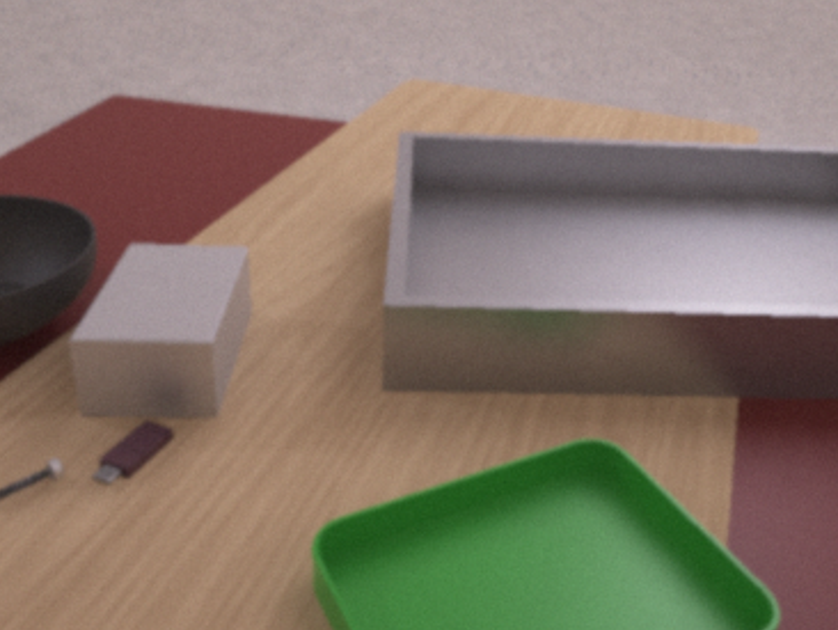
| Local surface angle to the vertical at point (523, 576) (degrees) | 90° |
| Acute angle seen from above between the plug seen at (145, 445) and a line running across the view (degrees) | 65° |
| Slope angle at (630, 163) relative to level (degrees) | 90° |
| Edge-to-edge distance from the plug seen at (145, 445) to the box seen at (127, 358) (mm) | 8 millimetres |
